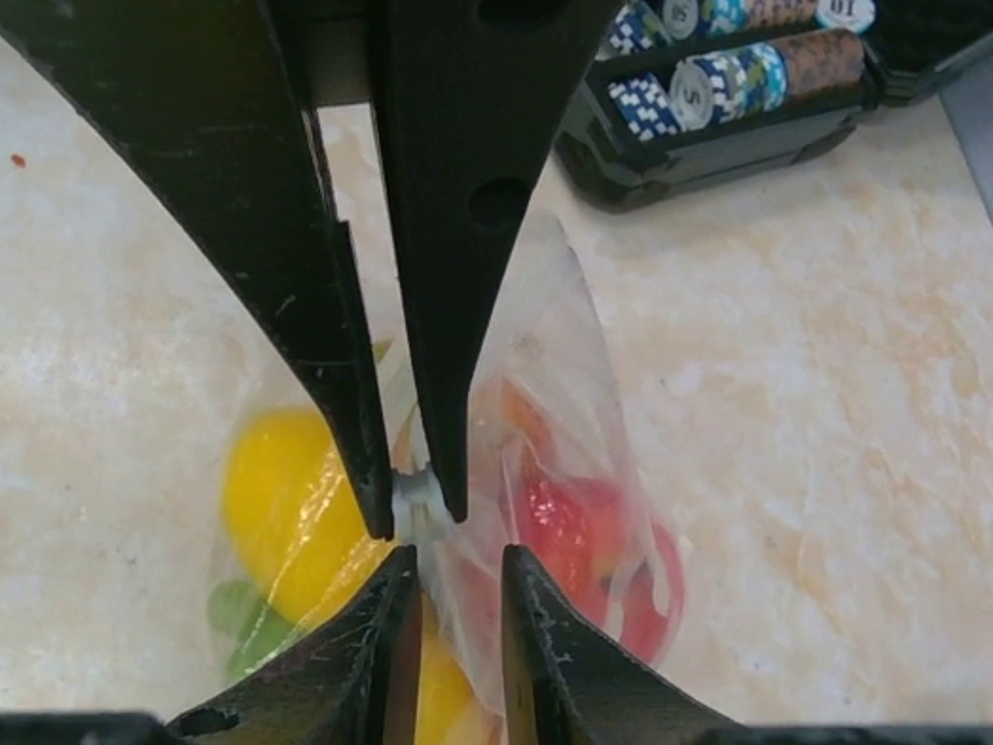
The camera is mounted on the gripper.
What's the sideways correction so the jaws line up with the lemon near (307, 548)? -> It comes to 4.9 cm left.
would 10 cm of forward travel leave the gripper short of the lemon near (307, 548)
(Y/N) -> N
